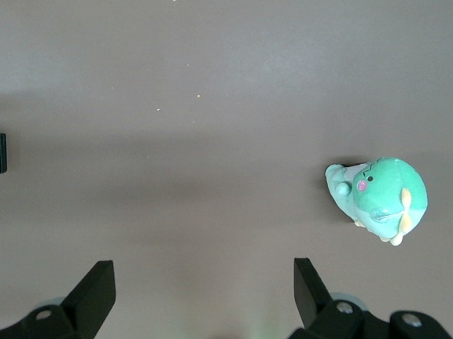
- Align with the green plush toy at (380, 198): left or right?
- Right.
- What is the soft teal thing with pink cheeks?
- It is a small plush toy.
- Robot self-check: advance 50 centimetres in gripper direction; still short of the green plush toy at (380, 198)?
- No.
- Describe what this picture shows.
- A teal stuffed toy lies on a plain grey surface, with black gripper parts along the bottom of the view and part of a black object at the left edge.
